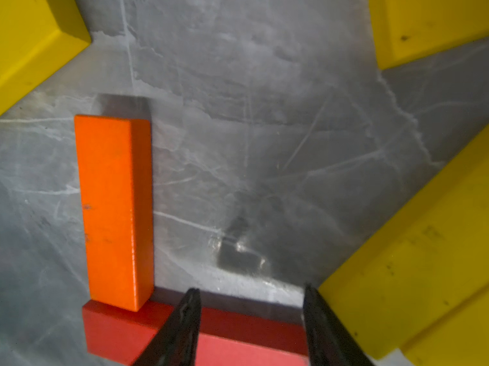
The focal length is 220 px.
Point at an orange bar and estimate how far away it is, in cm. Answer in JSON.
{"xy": [114, 142], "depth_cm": 9.3}
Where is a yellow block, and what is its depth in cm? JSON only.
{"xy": [24, 33], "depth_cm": 9.2}
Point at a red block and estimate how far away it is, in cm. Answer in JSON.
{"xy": [245, 344], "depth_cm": 10.0}
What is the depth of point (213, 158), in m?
0.100
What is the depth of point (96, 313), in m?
0.115
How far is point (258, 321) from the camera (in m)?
0.110
